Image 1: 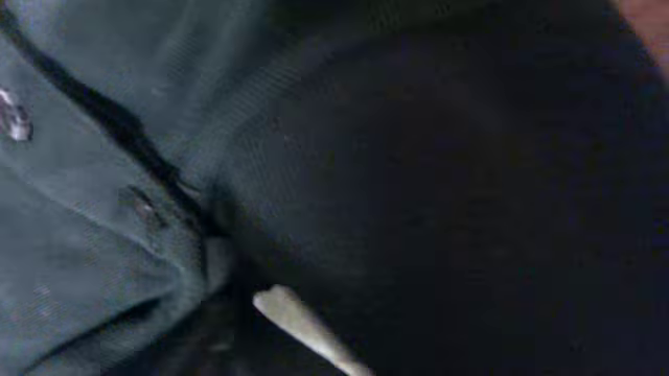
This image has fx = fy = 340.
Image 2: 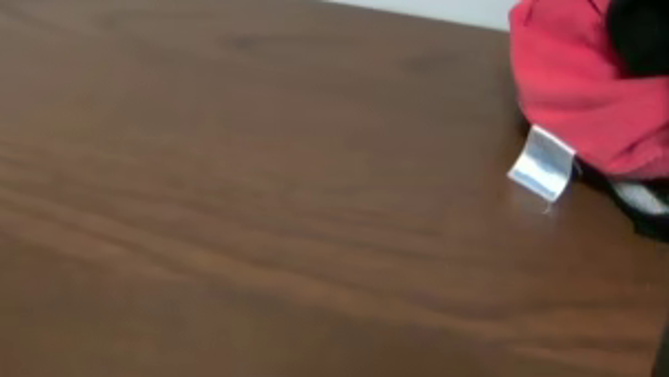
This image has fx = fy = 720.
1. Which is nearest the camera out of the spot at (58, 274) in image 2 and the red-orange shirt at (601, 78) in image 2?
The spot at (58, 274) in image 2, by the look of it.
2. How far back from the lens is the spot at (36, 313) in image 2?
Estimated at 31.2cm.
